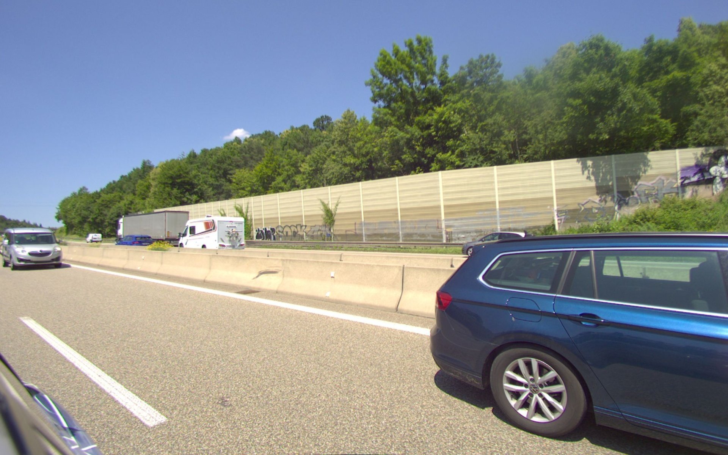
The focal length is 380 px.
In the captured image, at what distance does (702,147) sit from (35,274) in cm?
3855

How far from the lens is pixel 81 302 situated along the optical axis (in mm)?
8196

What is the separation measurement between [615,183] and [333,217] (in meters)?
22.9

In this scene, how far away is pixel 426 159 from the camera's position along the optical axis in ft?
110

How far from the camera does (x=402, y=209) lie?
31.4m

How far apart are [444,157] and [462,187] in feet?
12.4

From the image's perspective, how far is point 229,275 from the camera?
1059 cm

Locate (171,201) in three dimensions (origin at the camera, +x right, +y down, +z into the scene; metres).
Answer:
(-32.94, -4.26, 66.77)

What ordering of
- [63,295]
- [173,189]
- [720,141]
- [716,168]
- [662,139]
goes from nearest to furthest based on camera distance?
[63,295] → [716,168] → [662,139] → [720,141] → [173,189]

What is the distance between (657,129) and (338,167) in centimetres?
2614

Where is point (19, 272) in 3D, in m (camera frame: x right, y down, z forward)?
(-14.33, 1.90, 16.00)

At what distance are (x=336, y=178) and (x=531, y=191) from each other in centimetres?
1852

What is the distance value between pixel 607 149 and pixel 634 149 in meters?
1.90

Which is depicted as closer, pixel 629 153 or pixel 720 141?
pixel 629 153

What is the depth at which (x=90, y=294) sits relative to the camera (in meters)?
9.40

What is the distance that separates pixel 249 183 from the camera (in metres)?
62.6

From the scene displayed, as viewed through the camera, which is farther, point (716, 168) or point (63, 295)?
point (716, 168)

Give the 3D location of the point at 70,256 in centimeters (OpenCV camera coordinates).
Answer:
(-1696, 172, 2231)

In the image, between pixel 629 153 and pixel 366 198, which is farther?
pixel 366 198

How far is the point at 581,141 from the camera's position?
30161 millimetres

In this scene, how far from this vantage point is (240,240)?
25.4 meters

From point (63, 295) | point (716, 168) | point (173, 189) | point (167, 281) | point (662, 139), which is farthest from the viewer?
point (173, 189)

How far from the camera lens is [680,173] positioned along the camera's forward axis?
26.0 metres
